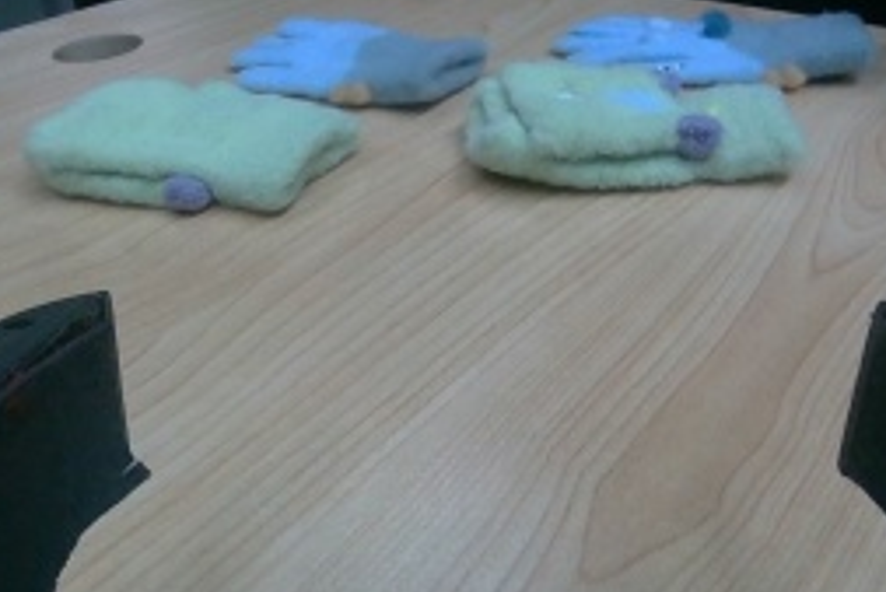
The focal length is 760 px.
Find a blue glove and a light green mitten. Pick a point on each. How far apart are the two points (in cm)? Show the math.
Blue glove: at (348, 64), depth ≈ 35.3 cm
Light green mitten: at (159, 141), depth ≈ 27.6 cm
Gap in the image plane ≈ 8.1 cm
Depth gap = 35.3 - 27.6 = 7.7 cm
Straight-line distance = √(gap in the image plane² + depth gap²) = √(8.1² + 7.7²) = 11.2 cm
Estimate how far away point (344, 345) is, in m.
0.204
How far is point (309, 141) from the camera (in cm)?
27.5
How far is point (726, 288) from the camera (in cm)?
21.6
